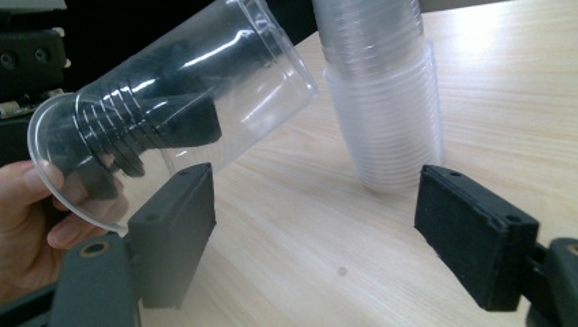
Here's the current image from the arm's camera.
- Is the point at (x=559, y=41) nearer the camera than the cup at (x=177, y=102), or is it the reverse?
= cup at (x=177, y=102)
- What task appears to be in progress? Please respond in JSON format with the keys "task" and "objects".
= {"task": "handling or stacking plastic cups", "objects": ["clear plastic cup", "stack of plastic cups"]}
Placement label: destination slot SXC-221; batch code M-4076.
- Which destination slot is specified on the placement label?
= The specified destination slot is SXC-221.
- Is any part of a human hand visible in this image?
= Yes, part of a human hand is visible at the left side of the image.
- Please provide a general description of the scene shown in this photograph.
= A hand at the left side holds a transparent plastic cup tilted on its side, close to the dark jaws of a gripper. Beside it, a stack of translucent plastic cups stands on a light wood-grain surface. The upper left background is largely black.
